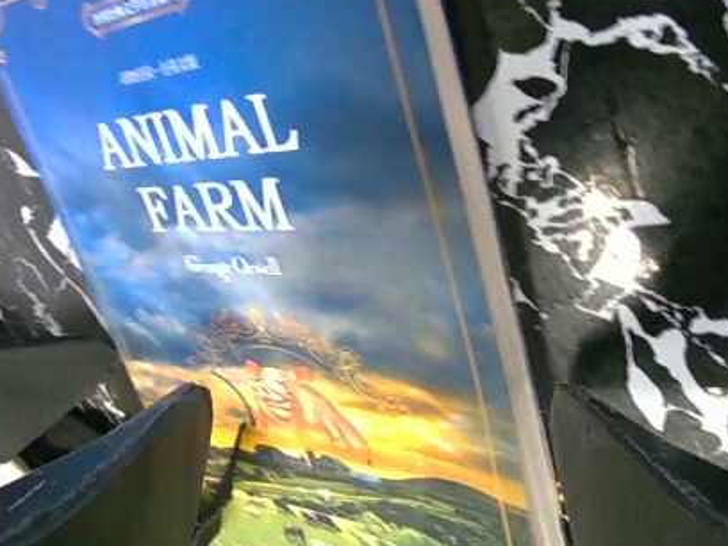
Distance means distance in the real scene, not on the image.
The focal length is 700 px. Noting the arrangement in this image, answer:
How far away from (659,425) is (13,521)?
0.12 m

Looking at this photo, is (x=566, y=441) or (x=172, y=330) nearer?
(x=566, y=441)

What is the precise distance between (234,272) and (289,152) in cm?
4.8

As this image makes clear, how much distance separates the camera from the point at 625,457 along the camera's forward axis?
0.332ft

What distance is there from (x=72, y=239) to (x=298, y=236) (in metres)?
0.10

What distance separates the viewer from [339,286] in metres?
0.17

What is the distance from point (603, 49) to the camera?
0.12 m

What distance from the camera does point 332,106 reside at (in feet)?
0.49

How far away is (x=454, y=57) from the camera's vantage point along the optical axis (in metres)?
0.13

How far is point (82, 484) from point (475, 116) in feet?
0.30

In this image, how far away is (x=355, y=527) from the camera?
8.93 inches

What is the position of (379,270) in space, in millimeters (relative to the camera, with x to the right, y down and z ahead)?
(4, -1, 165)

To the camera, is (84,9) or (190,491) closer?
(190,491)

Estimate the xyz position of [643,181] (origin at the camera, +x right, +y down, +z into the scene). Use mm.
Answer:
(51, -17, 125)

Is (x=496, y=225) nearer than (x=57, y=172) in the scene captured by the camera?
Yes

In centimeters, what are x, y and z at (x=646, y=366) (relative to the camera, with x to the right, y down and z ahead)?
(5.9, 2.0, 14.4)

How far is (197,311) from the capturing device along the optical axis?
0.22m

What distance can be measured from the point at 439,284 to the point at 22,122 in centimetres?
14.9

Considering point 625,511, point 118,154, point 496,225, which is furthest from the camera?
point 118,154

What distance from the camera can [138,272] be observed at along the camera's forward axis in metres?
0.23

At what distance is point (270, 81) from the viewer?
155 millimetres

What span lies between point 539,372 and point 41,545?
0.371ft

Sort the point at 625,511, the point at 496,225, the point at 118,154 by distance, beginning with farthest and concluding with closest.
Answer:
the point at 118,154 → the point at 496,225 → the point at 625,511
